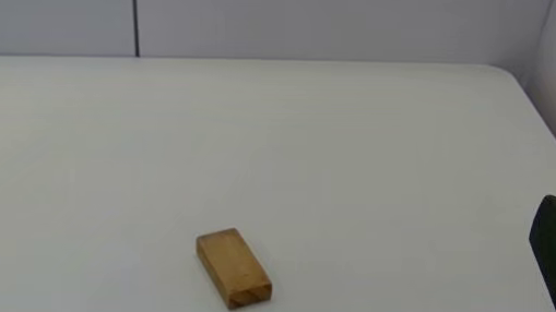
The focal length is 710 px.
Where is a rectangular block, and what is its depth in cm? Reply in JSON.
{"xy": [234, 267], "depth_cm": 43.8}
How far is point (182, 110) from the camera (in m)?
0.64
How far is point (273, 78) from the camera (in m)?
0.69
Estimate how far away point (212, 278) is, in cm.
45.8
